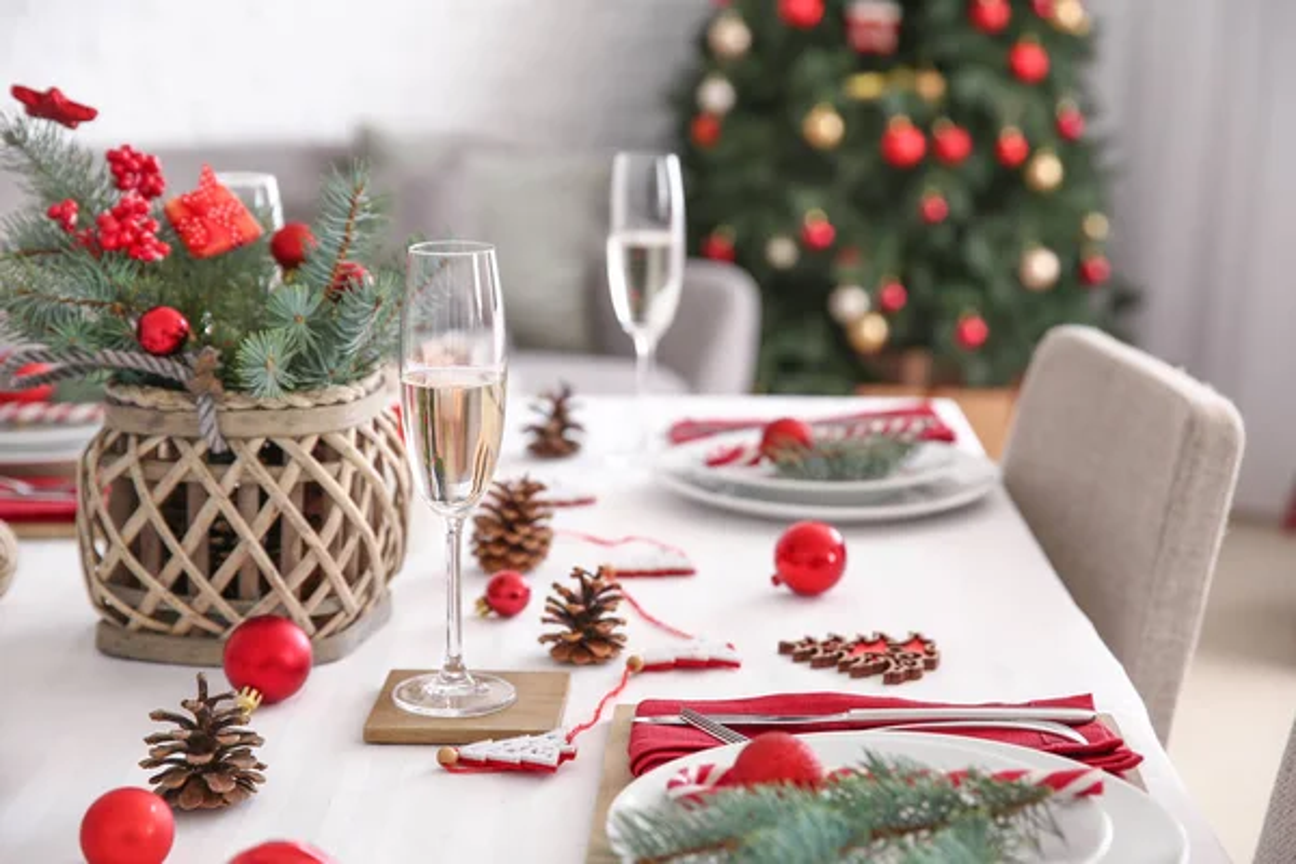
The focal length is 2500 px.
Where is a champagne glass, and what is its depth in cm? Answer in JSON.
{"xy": [452, 435], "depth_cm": 116.8}
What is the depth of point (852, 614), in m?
1.386
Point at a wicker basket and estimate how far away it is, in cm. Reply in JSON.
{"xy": [240, 519], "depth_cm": 127.3}
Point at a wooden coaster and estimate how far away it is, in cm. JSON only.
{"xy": [474, 729], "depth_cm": 119.7}
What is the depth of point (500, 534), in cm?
146.8
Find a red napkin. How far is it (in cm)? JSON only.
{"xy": [832, 703], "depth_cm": 120.0}
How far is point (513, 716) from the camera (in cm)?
121.6
